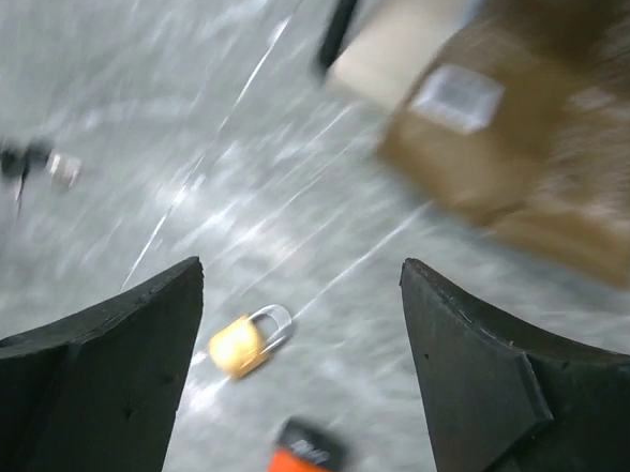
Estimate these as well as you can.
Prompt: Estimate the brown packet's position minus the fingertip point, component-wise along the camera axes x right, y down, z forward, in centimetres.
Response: (15.2, -7.8, 15.0)

